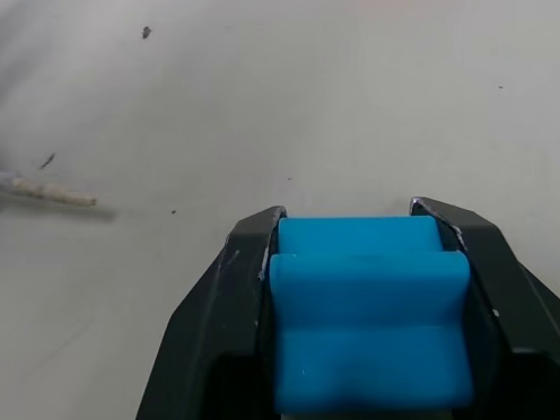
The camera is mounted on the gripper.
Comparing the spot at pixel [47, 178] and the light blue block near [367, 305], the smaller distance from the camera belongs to the light blue block near [367, 305].
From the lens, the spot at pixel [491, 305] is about 60 millimetres away.
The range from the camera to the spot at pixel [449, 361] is 66 millimetres.
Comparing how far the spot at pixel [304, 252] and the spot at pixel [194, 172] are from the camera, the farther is the spot at pixel [194, 172].
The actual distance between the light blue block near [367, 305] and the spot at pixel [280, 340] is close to 14 millimetres.
